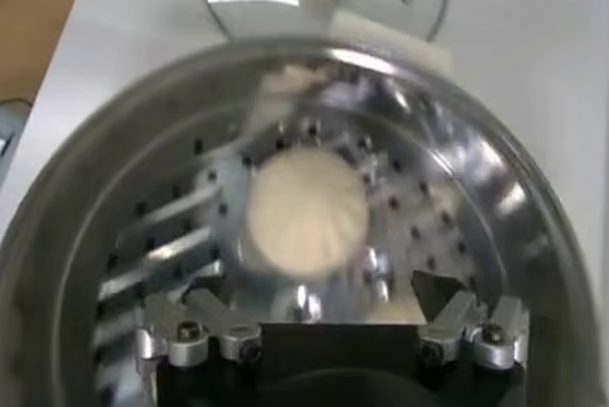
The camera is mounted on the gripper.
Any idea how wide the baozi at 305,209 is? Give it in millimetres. 72 mm.
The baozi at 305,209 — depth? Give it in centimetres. 26 cm.
